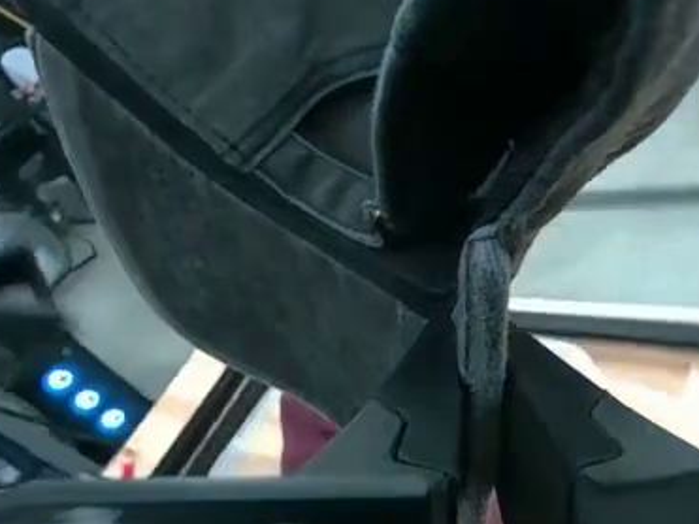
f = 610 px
**Give the depth of point (130, 393) relative to the camera.**
about 92.2 inches

**Give the depth of point (532, 304) relative to the camera.**
about 24.0 inches

**Give the depth of point (411, 266) relative to the camera.**
about 5.3 inches

**Give the depth of point (132, 509) relative to the camera.**
about 1.4 inches

**Give the depth of point (677, 264) relative to the camera.**
about 63.7 inches

**Give the depth of point (654, 334) relative to the camera.**
about 19.9 inches

**Measure point (532, 304) to point (677, 264), straight line.**
about 49.0 inches

**Could you tell me how far apart point (411, 266) and point (654, 334) really are?**
about 17.8 inches

